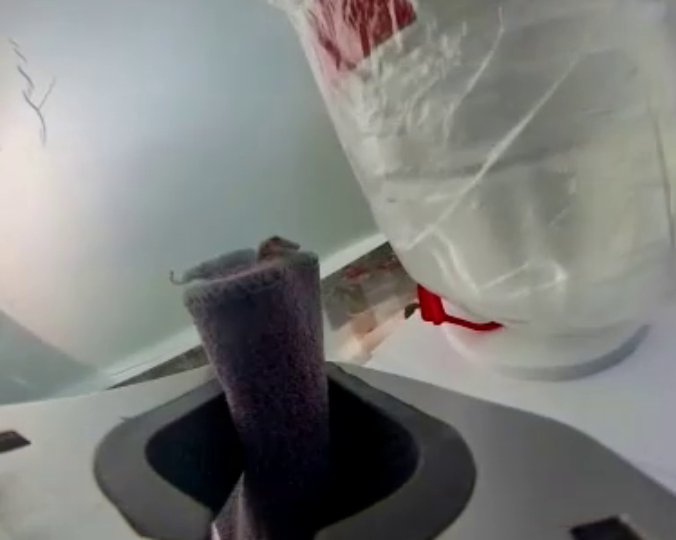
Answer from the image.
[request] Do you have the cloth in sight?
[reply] Yes.
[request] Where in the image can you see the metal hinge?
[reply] I'd need a view that shows the metal hinge, and this one doesn't.
